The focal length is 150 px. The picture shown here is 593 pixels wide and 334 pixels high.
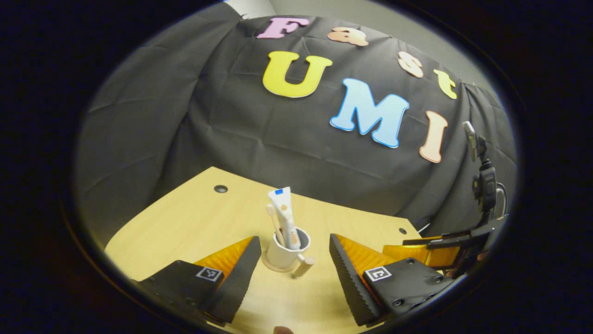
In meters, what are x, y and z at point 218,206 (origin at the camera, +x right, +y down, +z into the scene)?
(-0.273, 0.145, 0.454)

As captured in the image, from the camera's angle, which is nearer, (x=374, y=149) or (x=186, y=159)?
(x=374, y=149)

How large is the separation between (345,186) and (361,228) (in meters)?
0.310

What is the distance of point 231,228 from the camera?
38.5 centimetres

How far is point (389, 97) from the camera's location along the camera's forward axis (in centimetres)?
63.9

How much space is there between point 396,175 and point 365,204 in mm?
279

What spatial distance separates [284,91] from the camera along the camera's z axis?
736mm

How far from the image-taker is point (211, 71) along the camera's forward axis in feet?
2.259

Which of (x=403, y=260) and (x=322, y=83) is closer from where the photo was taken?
(x=403, y=260)

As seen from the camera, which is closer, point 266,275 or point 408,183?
point 266,275

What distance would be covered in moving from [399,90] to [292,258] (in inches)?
40.89

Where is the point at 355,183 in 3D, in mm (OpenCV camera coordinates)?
(335, 85, 809)

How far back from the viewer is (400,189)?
2.540 ft

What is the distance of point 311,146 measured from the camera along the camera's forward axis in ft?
2.601

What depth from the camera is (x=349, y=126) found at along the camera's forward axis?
736 millimetres

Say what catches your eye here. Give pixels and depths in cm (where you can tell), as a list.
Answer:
- wooden desk [185,227]: 30.3 cm
- toothpaste tube [283,208]
- short wooden handle [304,267]: 25.5 cm
- white cup [282,254]: 26.6 cm

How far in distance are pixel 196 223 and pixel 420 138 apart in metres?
1.179

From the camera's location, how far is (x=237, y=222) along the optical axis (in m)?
0.421
